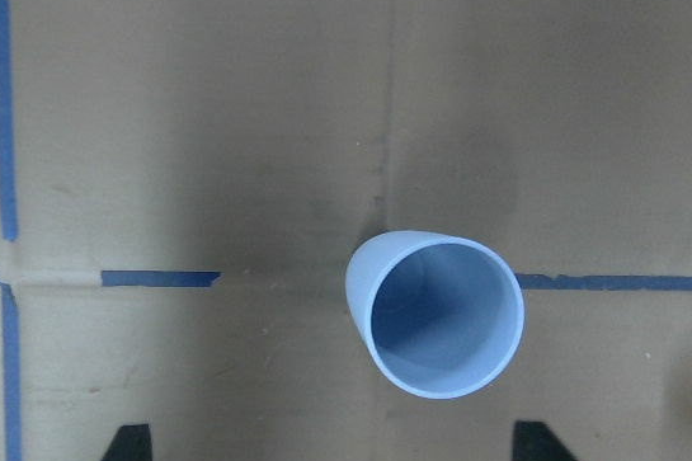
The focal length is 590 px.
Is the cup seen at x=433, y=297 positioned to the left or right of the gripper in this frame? right
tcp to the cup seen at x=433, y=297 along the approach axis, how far roughly 20.7 cm
